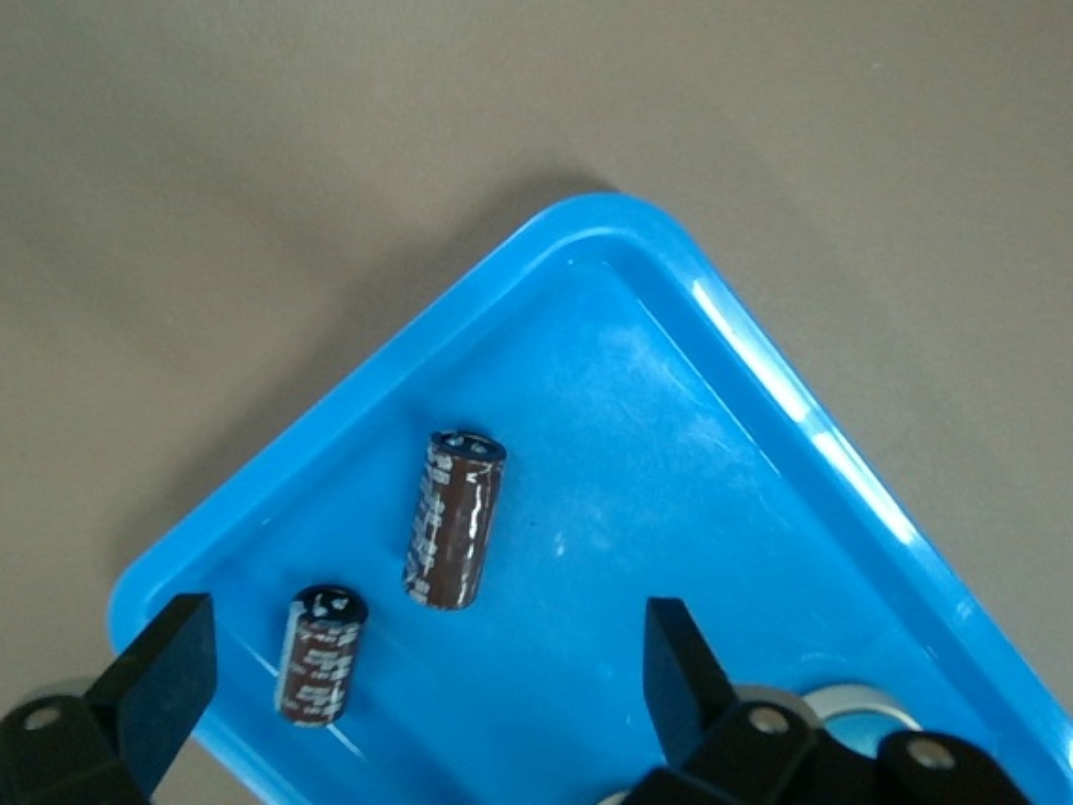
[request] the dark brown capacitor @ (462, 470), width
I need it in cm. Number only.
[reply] 2.7
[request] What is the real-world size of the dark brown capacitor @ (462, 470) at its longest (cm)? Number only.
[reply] 6.5
